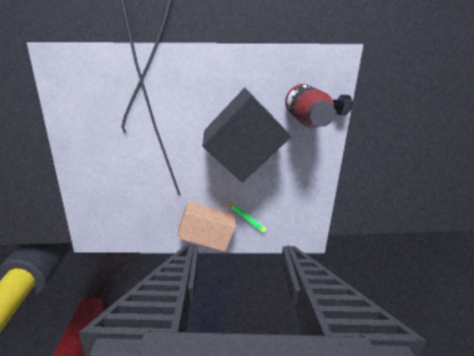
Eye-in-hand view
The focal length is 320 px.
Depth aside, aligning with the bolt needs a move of 167 millimeters to the right and 5 millimeters up.
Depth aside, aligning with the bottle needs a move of 101 millimeters to the right and 15 millimeters up.
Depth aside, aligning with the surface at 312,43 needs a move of 118 millimeters to the right and 86 millimeters up.
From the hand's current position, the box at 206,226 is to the left.
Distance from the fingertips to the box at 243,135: 285 millimeters.
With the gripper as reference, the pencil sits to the right.
